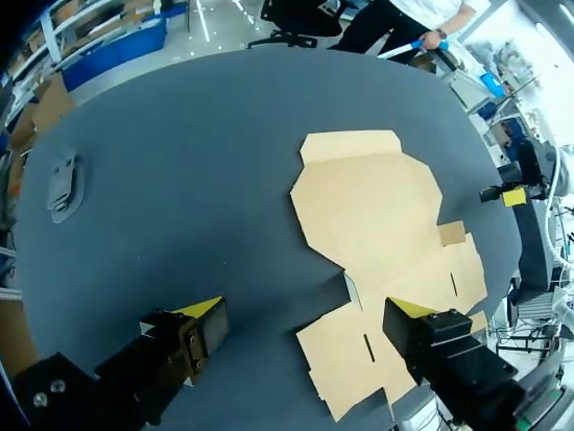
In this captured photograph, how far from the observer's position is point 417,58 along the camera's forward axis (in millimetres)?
1336

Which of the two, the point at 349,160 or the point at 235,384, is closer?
the point at 235,384

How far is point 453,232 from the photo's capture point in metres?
0.282

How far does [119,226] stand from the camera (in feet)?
0.672

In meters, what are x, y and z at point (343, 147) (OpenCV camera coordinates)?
(0.080, -0.098, 0.298)

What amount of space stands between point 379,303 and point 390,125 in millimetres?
306

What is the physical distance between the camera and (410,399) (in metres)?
0.206

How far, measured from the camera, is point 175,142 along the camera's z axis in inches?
9.87

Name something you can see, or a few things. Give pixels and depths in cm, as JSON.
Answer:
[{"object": "box", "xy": [368, 208], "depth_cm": 28.1}]

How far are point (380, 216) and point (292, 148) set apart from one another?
150 millimetres

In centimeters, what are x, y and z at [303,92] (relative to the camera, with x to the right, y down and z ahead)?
(2.3, -20.4, 32.2)

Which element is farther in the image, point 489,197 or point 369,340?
point 489,197

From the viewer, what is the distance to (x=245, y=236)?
0.236m

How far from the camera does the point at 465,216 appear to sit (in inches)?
13.14

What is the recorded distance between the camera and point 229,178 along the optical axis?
0.251 m

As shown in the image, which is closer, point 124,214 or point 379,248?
point 124,214

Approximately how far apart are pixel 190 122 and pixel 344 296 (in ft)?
0.991

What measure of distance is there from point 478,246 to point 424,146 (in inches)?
9.45
